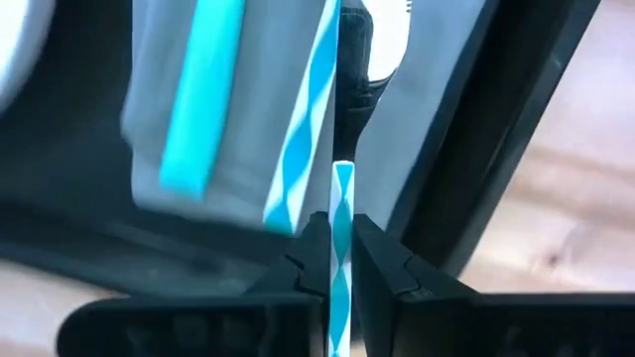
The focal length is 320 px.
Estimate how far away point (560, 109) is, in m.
0.13
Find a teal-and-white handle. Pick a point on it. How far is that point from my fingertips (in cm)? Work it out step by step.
Where the fingertips would meet: at (348, 234), depth ~ 10.9 cm
Teal-and-white handle: at (285, 198), depth ~ 13.9 cm
Ahead = object depth - fingertip depth = 13.9 - 10.9 = 3.0 cm
Right of the fingertips ~ -2.4 cm
Down from the fingertips ~ -1.0 cm
Straight-line distance = sqrt(ahead**2 + right**2 + down**2) = sqrt(3.0**2 + (-2.4)**2 + (-1.0)**2) = 4.0 cm
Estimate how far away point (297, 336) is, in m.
0.04
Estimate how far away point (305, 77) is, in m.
0.12
